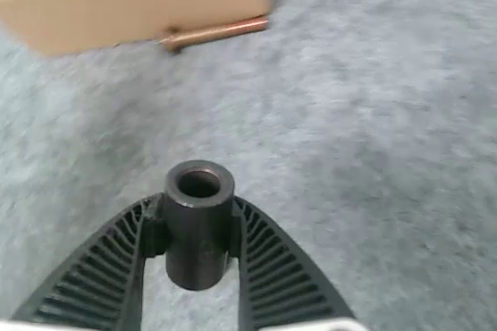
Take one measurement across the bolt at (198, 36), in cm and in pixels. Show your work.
Actual size ≈ 7.3 cm
Edges: (159, 42), (265, 27)
Apparent size = √((265 - 159)² + (42 - 27)²) = 107 px
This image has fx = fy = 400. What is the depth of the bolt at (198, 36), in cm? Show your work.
Depth = focal length × actual size / apparent size = 400 × 7.3 / 107 = 27.3 cm
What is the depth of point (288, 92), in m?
0.25
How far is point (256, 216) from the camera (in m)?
0.12
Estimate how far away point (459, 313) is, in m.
0.18
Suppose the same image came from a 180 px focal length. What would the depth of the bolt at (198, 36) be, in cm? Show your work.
Depth = focal length × actual size / apparent size = 180 × 7.3 / 107 = 12.3 cm
